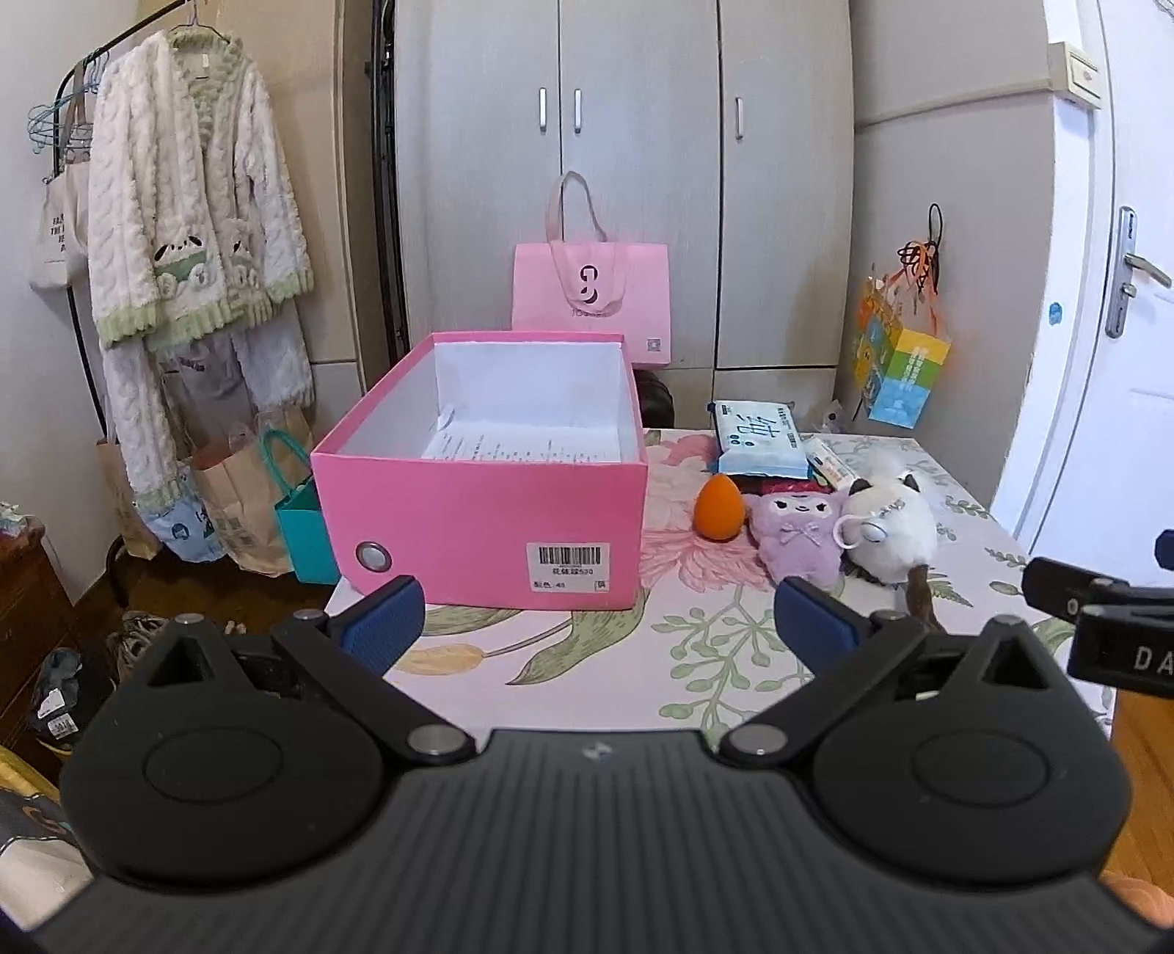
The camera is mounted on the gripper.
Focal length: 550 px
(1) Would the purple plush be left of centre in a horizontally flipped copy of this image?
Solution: yes
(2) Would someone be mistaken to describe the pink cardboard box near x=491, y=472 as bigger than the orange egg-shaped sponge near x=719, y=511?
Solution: no
